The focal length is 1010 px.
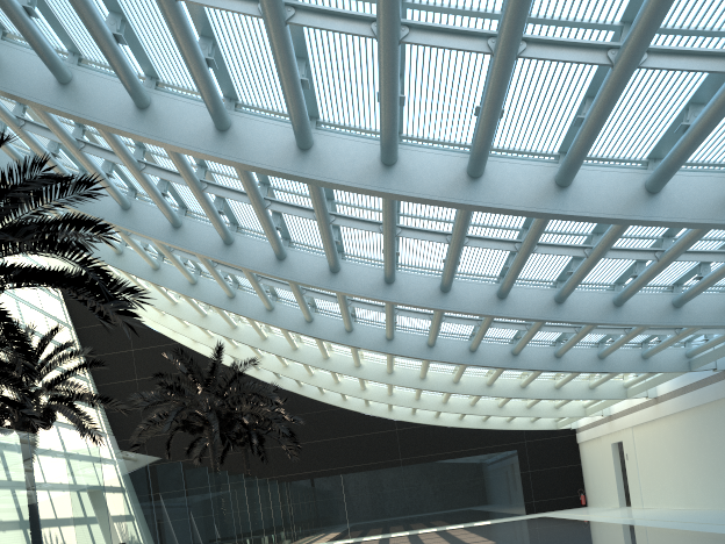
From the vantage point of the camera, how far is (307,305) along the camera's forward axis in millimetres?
22129

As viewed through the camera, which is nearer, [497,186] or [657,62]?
[657,62]

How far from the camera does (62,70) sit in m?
11.9

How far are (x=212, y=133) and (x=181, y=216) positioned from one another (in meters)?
6.34

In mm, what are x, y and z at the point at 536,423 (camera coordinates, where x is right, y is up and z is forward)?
(7032, -6057, 41154)

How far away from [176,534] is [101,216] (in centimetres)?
578

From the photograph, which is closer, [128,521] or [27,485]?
[27,485]

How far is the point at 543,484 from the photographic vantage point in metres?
41.1

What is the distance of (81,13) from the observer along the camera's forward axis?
9.86 metres

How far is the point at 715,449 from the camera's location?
81.2 ft

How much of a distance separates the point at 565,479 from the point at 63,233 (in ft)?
103

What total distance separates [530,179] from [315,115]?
2.48m

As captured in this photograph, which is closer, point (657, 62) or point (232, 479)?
point (657, 62)

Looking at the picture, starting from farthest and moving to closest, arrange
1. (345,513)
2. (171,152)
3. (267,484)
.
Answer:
(345,513), (267,484), (171,152)

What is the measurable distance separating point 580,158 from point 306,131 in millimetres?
2855

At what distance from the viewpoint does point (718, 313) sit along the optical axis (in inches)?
687

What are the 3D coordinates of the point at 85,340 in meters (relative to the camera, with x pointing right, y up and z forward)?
(-11.78, -2.78, 43.02)

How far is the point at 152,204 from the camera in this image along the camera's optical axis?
1891cm

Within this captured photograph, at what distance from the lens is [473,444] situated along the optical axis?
41573 millimetres

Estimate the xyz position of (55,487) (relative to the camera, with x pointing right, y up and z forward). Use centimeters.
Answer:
(-371, -253, 1183)

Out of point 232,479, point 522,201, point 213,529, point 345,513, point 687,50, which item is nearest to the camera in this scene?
point 687,50

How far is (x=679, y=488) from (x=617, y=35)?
21.4m

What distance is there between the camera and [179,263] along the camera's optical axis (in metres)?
22.2
